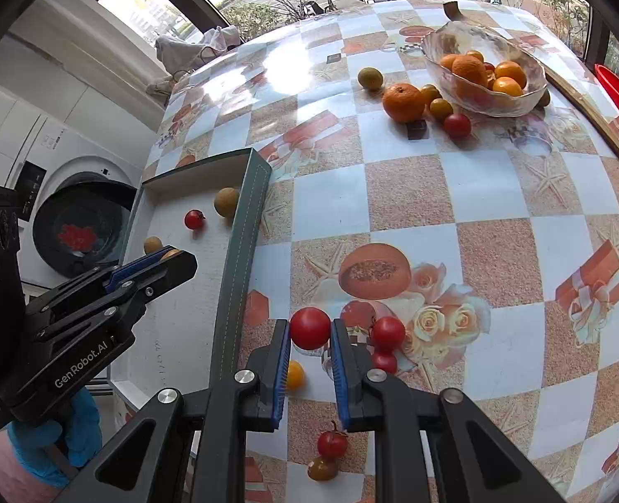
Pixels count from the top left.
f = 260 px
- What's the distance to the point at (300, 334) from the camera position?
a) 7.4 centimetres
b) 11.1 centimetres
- b) 11.1 centimetres
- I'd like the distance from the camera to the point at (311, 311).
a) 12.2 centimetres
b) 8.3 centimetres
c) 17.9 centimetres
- a) 12.2 centimetres
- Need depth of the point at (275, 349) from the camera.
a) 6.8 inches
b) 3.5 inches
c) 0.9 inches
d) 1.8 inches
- b) 3.5 inches
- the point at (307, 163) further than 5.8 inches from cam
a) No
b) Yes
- b) Yes
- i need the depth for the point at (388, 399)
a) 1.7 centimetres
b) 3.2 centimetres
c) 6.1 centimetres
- c) 6.1 centimetres
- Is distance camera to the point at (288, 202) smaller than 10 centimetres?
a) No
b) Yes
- a) No
